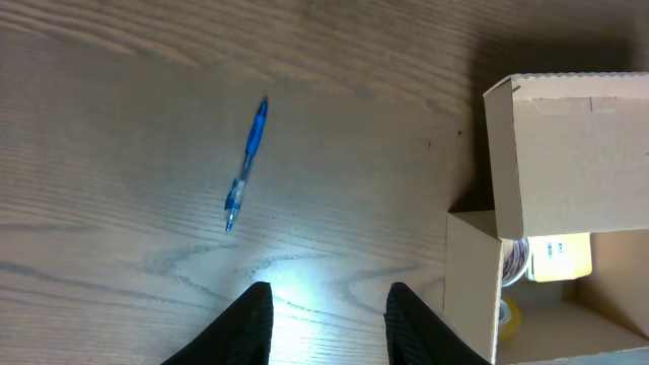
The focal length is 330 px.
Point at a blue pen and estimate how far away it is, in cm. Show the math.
Position in the image: (235, 196)
Endpoints: (226, 227), (265, 96)
Span in pixels = √((265 − 226)² + (227 − 96)²) = 137 px
Physical span ≈ 14.6 cm
Depth = focal length × physical span ÷ span in pixels = 330 × 14.6 ÷ 137 = 35.2 cm
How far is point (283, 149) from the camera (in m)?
0.353
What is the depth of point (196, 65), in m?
0.326
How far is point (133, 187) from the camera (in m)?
0.340
